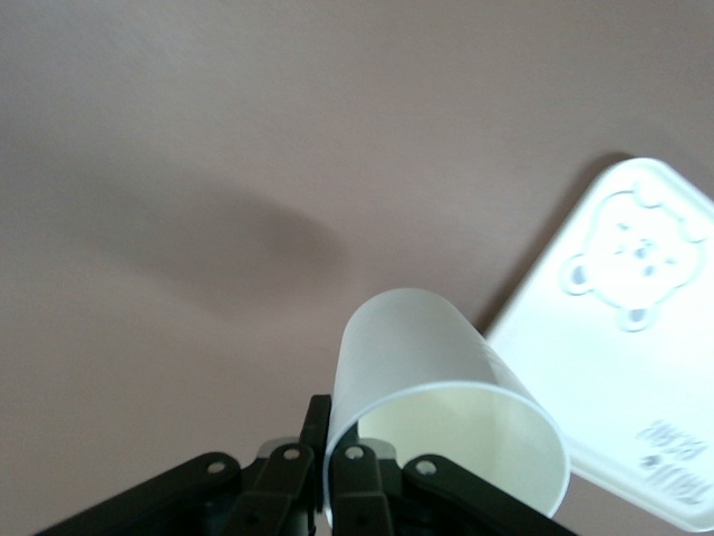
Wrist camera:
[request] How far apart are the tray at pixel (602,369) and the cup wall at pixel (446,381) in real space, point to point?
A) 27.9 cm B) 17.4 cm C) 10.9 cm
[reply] A) 27.9 cm
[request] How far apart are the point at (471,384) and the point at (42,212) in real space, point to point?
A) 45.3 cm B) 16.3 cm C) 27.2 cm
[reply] C) 27.2 cm
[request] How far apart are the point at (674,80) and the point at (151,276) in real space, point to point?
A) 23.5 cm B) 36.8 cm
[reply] B) 36.8 cm
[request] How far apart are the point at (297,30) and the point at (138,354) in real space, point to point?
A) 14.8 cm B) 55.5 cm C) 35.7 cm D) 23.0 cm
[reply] D) 23.0 cm
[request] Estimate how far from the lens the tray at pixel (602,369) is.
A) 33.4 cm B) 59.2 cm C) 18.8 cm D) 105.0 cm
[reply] A) 33.4 cm
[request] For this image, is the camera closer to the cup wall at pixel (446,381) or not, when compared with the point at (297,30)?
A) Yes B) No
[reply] A) Yes
